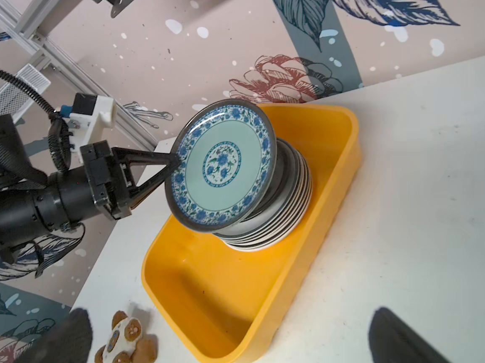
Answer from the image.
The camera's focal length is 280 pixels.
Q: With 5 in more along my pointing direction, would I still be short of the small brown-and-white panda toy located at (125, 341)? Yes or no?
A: Yes
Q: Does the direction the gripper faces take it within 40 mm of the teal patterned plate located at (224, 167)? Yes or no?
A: No
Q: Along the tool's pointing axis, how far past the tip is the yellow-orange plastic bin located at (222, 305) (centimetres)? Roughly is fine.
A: The forward offset of the yellow-orange plastic bin located at (222, 305) from the gripper's fingertips along the approach axis is 22 cm.
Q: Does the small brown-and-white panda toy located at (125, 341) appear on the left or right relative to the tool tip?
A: Aligning the TCP with the small brown-and-white panda toy located at (125, 341) requires a shift to the left.
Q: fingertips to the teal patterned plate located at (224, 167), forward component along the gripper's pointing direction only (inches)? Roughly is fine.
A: The approach-axis offset between the TCP and the teal patterned plate located at (224, 167) is 9 in.
